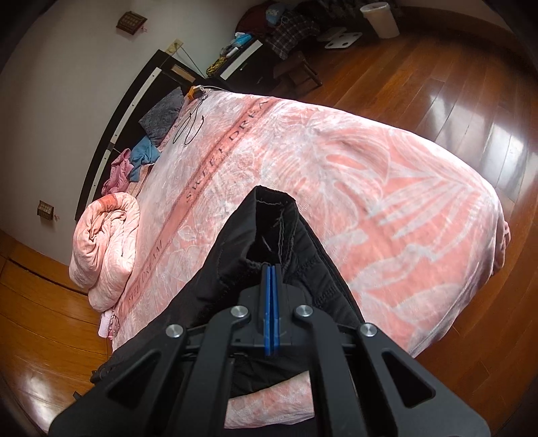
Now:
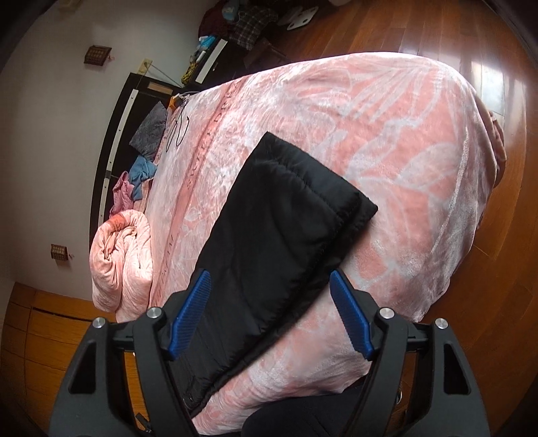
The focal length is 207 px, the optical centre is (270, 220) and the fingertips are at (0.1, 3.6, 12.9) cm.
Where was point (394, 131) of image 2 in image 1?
[412, 258]
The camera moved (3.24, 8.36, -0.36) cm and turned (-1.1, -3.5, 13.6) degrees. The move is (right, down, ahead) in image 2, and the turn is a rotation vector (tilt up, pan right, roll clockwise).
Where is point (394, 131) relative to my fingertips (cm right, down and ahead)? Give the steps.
In image 1: (412, 258)
Lens distortion: too large to triangulate
Estimated depth ~ 15.7 cm
Right of the camera ~ 11.7 cm
Down from the camera ~ -8.5 cm
From the fingertips = (right, down, depth) - fingertips = (11.7, -8.5, 15.7) - (0.1, 3.6, 12.9) = (11.6, -12.1, 2.8) cm
If I closed now, would that point be between the fingertips? no
